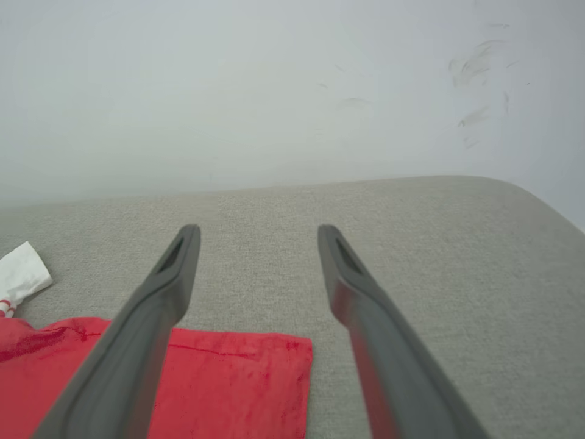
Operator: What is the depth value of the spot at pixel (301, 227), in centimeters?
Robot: 34 cm.
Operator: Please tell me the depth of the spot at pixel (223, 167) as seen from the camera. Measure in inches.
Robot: 22 in.
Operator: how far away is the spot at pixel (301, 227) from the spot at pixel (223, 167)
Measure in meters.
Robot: 0.30 m.
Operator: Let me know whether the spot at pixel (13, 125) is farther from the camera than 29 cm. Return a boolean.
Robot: True
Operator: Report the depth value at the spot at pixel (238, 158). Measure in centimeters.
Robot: 56 cm.
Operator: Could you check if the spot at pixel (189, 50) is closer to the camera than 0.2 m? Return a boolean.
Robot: False
